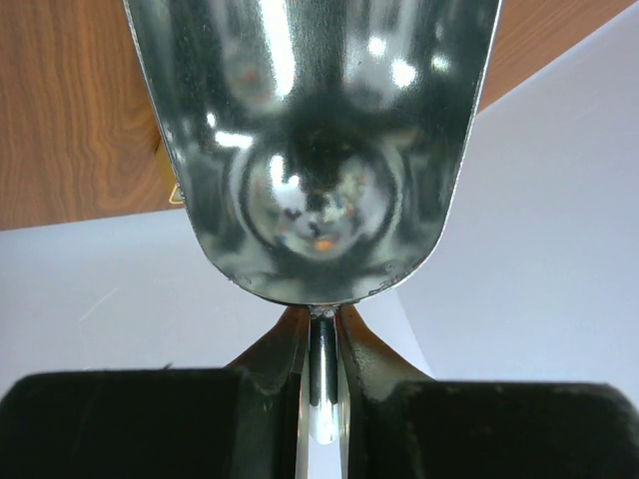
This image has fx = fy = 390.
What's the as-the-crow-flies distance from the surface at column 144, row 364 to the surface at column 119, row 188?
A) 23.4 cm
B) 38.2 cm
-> A) 23.4 cm
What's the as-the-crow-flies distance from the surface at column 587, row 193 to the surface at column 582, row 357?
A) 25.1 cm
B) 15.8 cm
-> A) 25.1 cm
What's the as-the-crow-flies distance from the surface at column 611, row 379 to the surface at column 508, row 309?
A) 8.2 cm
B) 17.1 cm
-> B) 17.1 cm
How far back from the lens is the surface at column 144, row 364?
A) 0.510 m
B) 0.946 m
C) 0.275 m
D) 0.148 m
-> A) 0.510 m
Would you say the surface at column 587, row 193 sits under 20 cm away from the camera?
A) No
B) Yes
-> A) No
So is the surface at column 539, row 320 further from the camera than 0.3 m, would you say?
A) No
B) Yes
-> B) Yes
